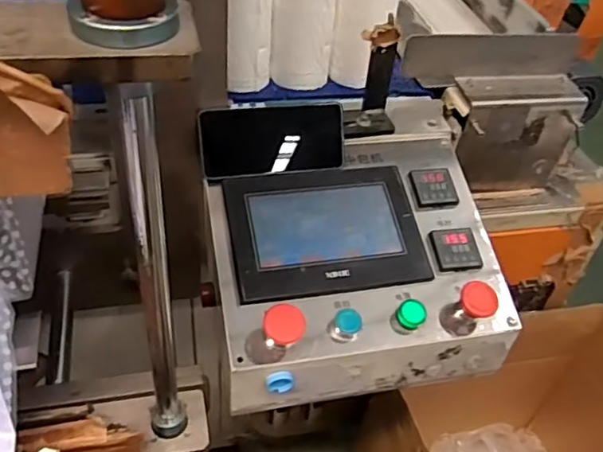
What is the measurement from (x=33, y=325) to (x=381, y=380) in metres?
0.350

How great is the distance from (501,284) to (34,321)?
47.0cm

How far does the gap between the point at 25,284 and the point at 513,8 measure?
79.0cm

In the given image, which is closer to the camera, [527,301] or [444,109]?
[444,109]

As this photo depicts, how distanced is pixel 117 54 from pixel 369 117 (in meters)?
0.492

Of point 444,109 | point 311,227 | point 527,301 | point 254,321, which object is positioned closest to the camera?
point 254,321

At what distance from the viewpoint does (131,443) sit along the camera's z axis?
0.509 m

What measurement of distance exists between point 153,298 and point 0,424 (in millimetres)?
141

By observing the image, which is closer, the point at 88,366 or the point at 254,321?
the point at 254,321

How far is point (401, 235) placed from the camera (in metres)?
0.655

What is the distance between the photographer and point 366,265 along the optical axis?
0.635 meters

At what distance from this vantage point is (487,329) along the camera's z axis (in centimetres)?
62.3

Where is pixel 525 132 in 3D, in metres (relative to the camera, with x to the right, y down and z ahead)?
(0.310, -0.130, 0.827)

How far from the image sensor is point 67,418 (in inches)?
20.11

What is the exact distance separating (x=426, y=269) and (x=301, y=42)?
32.7cm

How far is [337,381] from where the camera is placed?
2.020ft

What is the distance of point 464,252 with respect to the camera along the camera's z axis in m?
0.659

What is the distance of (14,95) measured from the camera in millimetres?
266

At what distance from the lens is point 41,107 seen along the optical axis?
10.75 inches

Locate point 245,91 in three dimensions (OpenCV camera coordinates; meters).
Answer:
(-0.072, -0.173, 0.770)

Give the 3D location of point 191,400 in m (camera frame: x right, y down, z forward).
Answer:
(-0.110, 0.174, 0.595)

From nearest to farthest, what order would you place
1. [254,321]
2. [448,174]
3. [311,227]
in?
1. [254,321]
2. [311,227]
3. [448,174]

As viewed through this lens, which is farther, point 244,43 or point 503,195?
point 503,195
